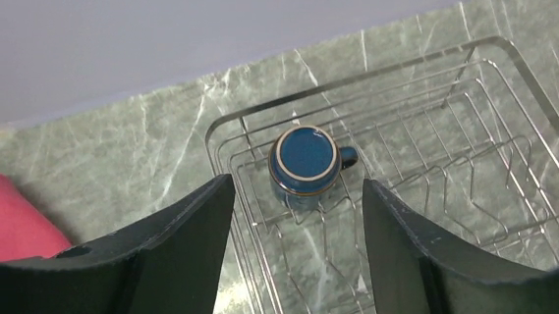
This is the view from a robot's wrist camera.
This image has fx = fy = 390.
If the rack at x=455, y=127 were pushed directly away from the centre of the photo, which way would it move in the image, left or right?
Right
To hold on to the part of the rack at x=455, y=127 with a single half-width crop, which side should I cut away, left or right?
Left
